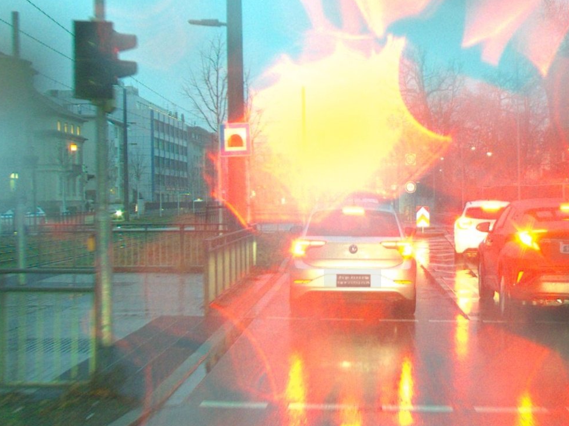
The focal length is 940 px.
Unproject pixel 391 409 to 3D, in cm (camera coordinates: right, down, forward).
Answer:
(134, 235, 1178)

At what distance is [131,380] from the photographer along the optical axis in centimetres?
728

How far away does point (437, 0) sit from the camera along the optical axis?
37.1 metres

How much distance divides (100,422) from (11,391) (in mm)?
1220

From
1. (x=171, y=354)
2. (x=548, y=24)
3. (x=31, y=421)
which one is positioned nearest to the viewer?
(x=31, y=421)

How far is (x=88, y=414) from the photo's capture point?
6.70 metres

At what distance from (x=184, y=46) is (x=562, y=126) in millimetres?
8658

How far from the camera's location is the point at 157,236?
64.1 ft

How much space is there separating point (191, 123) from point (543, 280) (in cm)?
869

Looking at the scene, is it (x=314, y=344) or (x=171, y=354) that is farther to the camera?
(x=314, y=344)

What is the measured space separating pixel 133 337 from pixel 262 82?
873cm

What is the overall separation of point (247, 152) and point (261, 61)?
166 centimetres

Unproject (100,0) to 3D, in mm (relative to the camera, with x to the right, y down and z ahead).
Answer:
(-1834, -2027, 9633)

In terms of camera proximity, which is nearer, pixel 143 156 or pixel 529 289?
pixel 529 289

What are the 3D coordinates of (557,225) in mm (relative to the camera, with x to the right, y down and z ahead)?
(3276, 144, 11104)

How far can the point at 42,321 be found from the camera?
7186 millimetres

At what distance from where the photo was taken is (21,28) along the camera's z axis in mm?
16899

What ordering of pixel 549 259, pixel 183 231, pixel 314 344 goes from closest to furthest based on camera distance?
pixel 549 259
pixel 314 344
pixel 183 231

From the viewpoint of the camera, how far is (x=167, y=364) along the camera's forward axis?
866 centimetres

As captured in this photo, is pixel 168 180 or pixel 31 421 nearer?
pixel 31 421

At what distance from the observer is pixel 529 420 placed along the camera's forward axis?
430 inches

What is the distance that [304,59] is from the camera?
1783 cm

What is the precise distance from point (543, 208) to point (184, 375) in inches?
207
